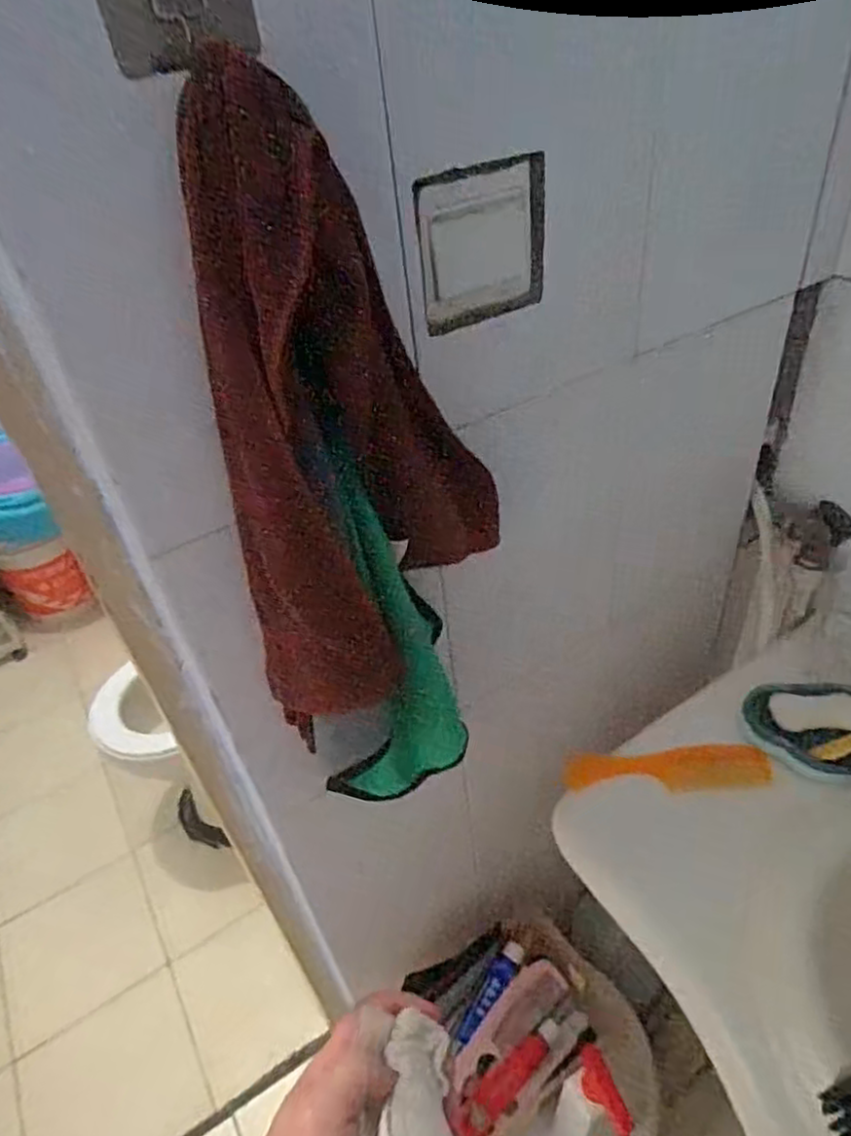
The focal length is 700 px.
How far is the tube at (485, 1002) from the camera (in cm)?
86.0
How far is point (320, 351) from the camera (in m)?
0.399
